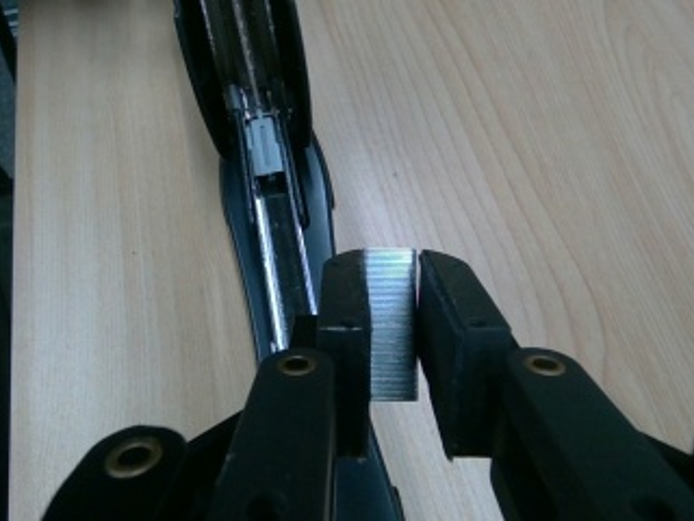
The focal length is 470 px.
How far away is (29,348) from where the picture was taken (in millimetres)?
211

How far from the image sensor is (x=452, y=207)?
9.35 inches

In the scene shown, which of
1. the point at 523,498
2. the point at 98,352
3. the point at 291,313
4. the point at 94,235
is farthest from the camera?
the point at 94,235

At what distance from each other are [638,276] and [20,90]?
1.132 ft

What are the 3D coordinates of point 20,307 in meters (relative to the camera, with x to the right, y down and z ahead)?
(-0.152, 0.022, 0.219)

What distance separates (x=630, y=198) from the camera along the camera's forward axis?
0.781ft

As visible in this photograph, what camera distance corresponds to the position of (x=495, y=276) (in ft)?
0.731

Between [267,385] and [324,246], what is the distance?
149 millimetres

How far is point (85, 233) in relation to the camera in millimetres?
234

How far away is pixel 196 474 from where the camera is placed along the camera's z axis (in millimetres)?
60

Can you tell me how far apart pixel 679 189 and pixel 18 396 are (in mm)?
329

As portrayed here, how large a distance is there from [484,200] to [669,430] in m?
0.128

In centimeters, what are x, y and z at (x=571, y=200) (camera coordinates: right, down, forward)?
(11.4, -3.0, 23.8)

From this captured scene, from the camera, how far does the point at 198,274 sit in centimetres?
22.5

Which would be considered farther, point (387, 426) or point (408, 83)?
point (408, 83)

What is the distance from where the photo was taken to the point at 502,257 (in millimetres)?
227

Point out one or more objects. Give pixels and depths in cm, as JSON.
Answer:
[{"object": "metal staple channel", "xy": [265, 205], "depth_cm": 19.7}]

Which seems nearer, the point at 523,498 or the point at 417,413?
the point at 523,498
